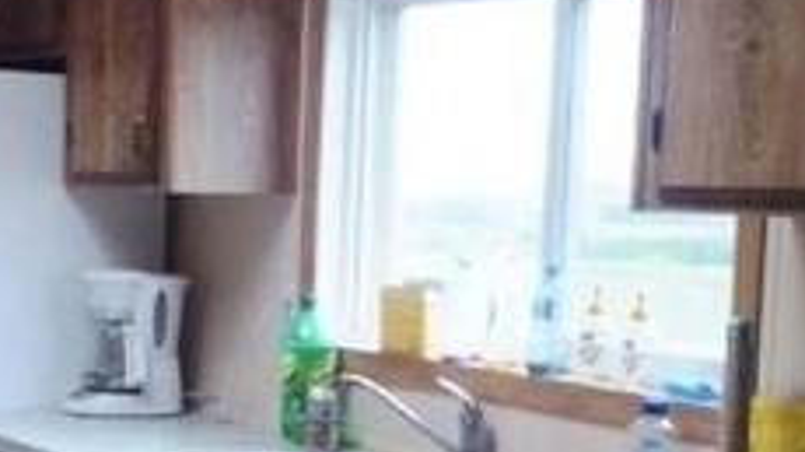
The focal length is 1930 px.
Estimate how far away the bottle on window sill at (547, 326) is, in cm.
332.0
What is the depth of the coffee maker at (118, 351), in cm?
398.8
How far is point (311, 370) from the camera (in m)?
3.706
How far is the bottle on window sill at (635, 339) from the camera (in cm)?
320.5
